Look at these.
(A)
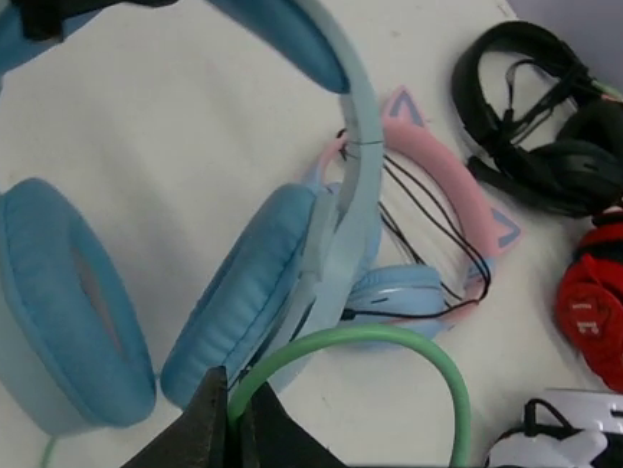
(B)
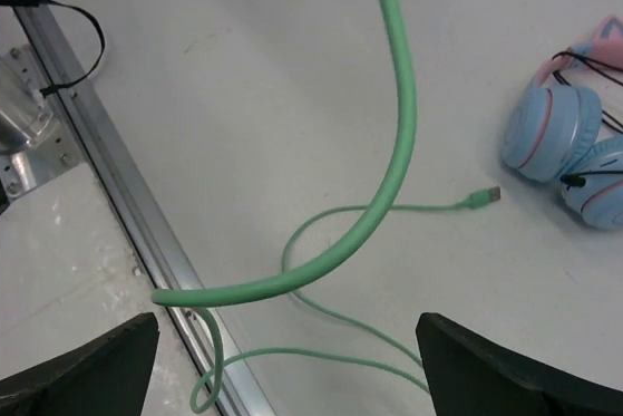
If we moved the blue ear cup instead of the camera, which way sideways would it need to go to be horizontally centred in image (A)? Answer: right
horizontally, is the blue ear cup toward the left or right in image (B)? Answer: right
